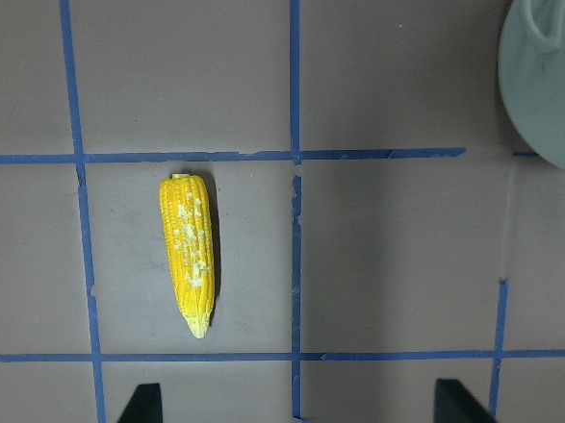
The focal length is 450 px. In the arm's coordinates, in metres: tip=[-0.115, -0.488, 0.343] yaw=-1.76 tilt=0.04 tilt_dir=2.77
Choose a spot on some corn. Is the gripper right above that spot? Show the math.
Corn: pixel (183, 196)
Where the gripper would land: (274, 237)
Offset right in the image ≈ -0.092 m
Offset up in the image ≈ 0.052 m
Image right, in the arm's axes = (cos(yaw), sin(yaw)) = (cos(-1.76), sin(-1.76)) = (-0.188, -0.982)
Image up, in the arm's axes = (-sin(yaw), cos(yaw)) = (0.982, -0.188)
Move = offset right · image right + offset up · image up = -0.092 · (-0.188, -0.982) + 0.052 · (0.982, -0.188) = (0.068, 0.081) m
Target = tip + move = (-0.115, -0.488) + (0.068, 0.081) = (-0.047, -0.407) m
Distance to move = √(0.068² + 0.081²) = 0.106 m
Lined up (within 0.02 m)? 0.106 ≥ 0.02, so no
